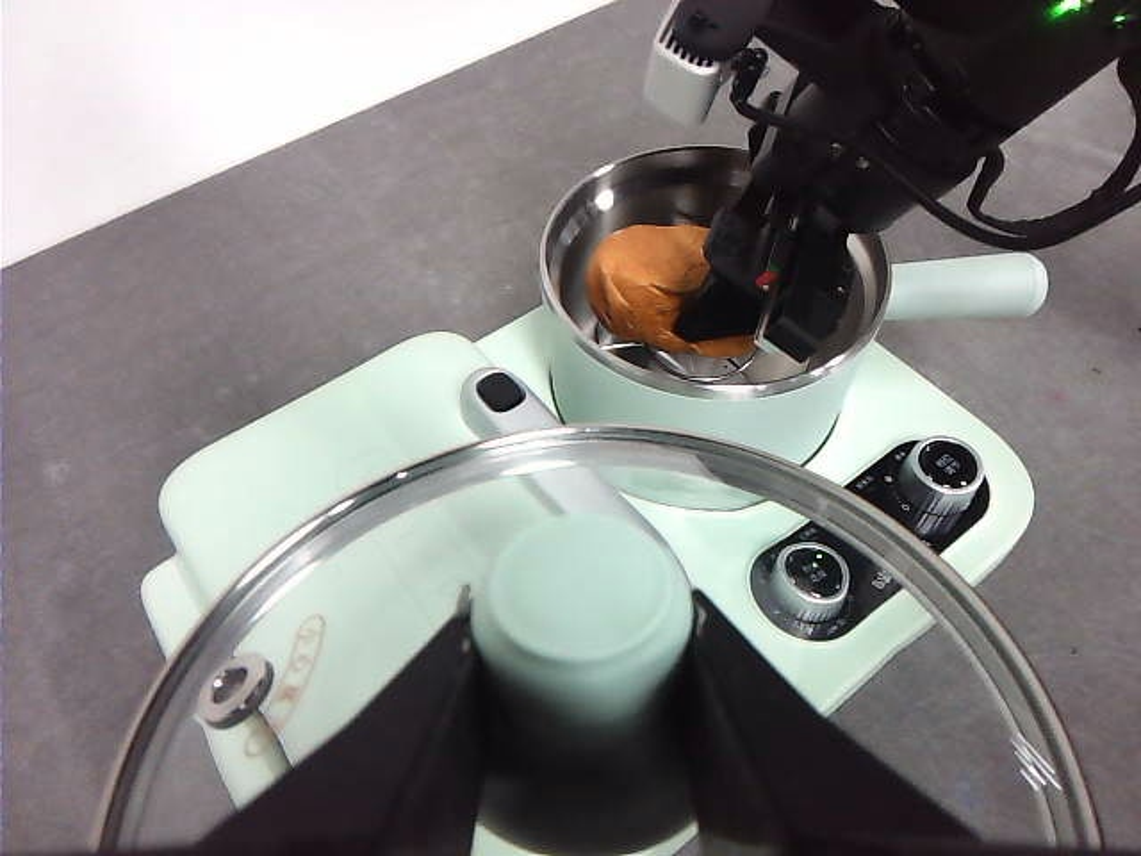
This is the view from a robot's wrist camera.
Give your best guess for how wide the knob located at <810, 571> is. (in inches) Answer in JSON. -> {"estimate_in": 1.2}
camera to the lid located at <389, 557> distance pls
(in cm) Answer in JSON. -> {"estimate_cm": 34.4}
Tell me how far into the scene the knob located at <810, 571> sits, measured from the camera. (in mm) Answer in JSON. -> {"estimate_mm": 347}
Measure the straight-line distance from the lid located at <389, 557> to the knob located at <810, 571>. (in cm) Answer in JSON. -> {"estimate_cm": 18.0}
